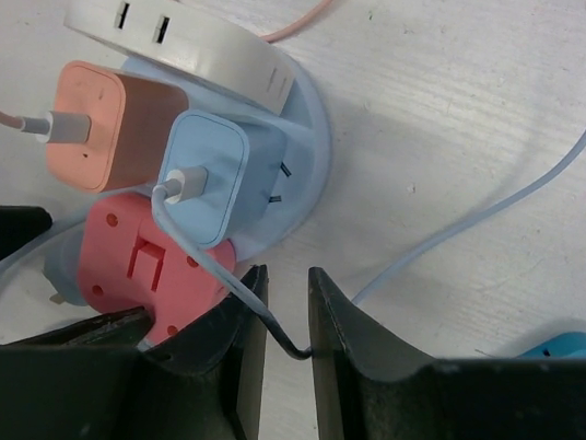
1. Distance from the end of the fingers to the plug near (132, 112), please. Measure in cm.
That's about 7.6 centimetres.
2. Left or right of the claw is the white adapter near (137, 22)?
Left, as far as I can tell.
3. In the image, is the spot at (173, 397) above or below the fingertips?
The spot at (173, 397) appears below the fingertips in the image.
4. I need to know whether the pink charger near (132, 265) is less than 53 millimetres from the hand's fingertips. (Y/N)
N.
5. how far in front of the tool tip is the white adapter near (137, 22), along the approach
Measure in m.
0.037 metres or so.
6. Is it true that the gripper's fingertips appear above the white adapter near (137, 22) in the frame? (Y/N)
N.
